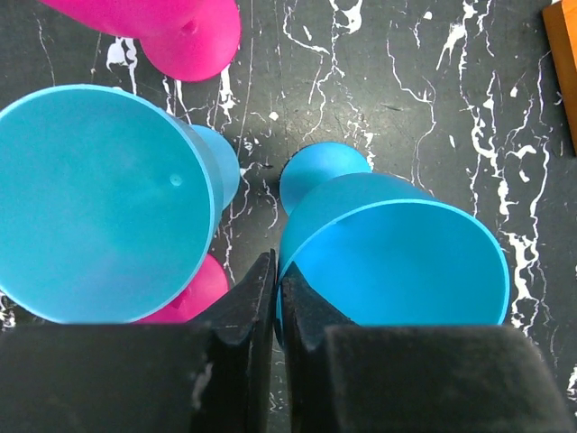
Which of the surface at (425,216) or the surface at (59,50) is the shorter distance from the camera? Format: JSON
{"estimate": "surface at (425,216)"}
How much distance separates the camera from the surface at (33,172), in centimeters? Format: JSON
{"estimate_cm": 13.5}
Need to know the nearer one: the surface at (450,193) or the surface at (43,419). Format: JSON
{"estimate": "surface at (43,419)"}
Who is nearer to the camera, the surface at (312,120) or the surface at (102,102)? Format: JSON
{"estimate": "surface at (102,102)"}
what is distance between the surface at (425,216) and the surface at (43,419)
Answer in centimeters. Format: JSON
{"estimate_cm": 15.9}
Tell me how far it is between the surface at (312,120) and the surface at (450,193). Answer in centimeters. Format: JSON
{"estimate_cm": 12.8}
